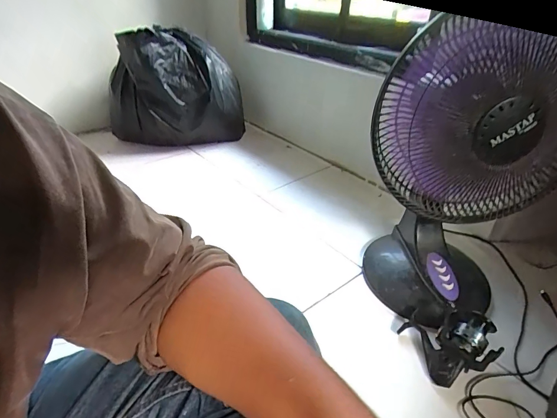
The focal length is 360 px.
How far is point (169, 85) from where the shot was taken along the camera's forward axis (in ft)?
3.907

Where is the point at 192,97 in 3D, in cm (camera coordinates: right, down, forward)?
(-29.3, -38.2, 123.1)

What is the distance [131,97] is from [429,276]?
43.37 inches

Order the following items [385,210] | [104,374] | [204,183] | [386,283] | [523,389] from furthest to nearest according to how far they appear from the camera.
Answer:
[204,183] → [385,210] → [386,283] → [523,389] → [104,374]

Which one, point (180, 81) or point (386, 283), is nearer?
point (386, 283)

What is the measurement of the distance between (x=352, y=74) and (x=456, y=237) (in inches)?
21.13

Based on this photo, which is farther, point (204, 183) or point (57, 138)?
point (204, 183)

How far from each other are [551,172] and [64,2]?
1450 millimetres

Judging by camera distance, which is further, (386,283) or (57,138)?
(386,283)

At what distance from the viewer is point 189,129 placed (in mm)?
1292

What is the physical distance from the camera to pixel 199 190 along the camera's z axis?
1.344m

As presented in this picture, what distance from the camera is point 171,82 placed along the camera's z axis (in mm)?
1198

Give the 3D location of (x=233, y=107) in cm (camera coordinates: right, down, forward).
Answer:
(-16.7, -37.8, 134.8)

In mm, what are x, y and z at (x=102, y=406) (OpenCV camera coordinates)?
(-163, 183, 334)

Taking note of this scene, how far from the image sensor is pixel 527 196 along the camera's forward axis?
1.909ft

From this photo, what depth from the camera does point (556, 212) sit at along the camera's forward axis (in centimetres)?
84.2

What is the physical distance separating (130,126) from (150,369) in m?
1.172

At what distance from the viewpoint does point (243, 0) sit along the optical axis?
1.305 meters

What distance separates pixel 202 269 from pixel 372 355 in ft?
1.489

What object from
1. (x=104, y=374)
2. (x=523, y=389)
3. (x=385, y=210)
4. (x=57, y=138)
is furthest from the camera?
(x=385, y=210)

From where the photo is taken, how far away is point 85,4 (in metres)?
1.177

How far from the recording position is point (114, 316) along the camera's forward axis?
296mm

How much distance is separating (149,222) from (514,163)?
50.9cm
